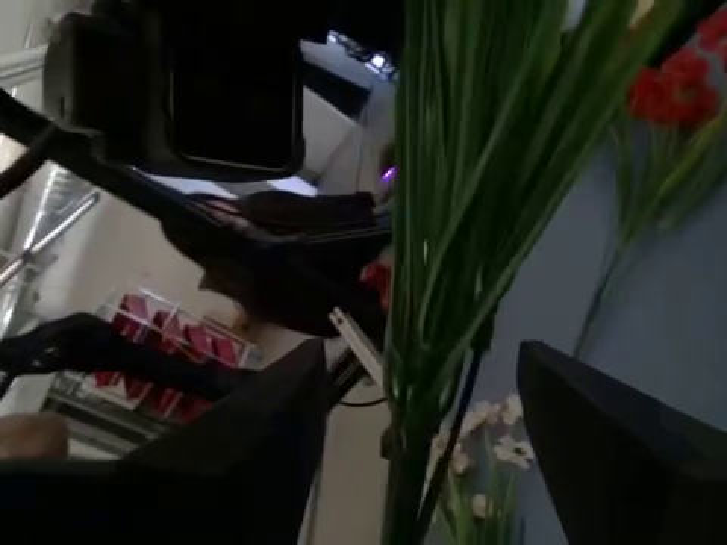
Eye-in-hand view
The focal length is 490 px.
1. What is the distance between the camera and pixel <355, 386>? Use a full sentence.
Pixel <355, 386> is at a depth of 804 mm.
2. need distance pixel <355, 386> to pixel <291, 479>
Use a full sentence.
The straight-line distance between pixel <355, 386> and pixel <291, 479> is 741 mm.
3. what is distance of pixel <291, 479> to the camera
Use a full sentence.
Pixel <291, 479> appears at a camera distance of 80 mm.
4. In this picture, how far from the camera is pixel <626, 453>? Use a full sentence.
The picture puts pixel <626, 453> at a depth of 65 mm.
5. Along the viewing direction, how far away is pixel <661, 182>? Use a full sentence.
The estimated depth of pixel <661, 182> from the camera is 407 mm.
